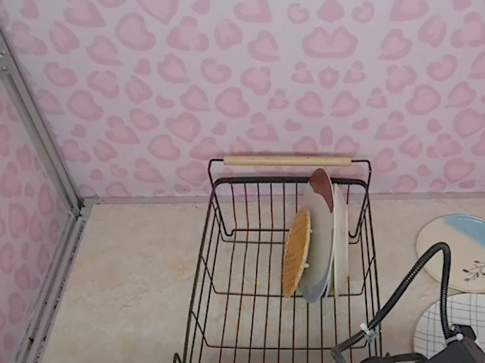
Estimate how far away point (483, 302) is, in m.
1.038
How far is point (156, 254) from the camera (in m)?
1.128
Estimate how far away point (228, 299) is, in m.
1.027
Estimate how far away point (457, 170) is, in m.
1.219
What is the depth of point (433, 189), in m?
1.258
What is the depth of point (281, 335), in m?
0.981
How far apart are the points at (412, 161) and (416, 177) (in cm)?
5.6
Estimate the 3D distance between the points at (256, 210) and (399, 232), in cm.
32.0
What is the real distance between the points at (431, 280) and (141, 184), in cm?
69.0
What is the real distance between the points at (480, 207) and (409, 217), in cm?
17.4
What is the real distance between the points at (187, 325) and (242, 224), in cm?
34.7
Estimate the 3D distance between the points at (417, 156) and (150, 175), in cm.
60.9
